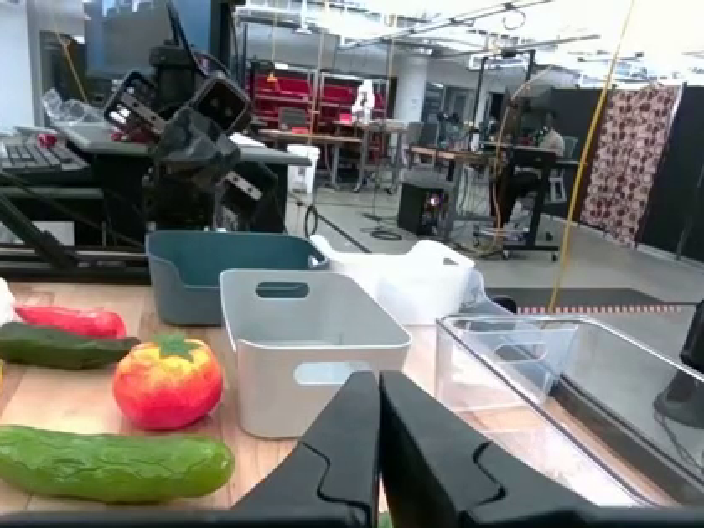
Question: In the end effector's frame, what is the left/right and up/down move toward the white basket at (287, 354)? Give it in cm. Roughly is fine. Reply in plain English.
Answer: To center the white basket at (287, 354) on the tool axis, the gripper moves 4 centimeters to the left and 11 centimeters down.

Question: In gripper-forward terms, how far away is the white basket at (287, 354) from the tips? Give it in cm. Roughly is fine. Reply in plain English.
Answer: The forward offset of the white basket at (287, 354) from the gripper's fingertips along the gripper's pointing direction is 26 centimeters.

